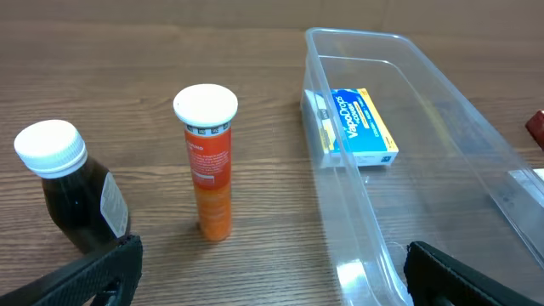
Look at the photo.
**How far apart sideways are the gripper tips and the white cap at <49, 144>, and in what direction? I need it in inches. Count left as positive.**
4.8

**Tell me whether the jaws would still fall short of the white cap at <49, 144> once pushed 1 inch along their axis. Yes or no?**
Yes

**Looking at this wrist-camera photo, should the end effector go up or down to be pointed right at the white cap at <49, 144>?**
up

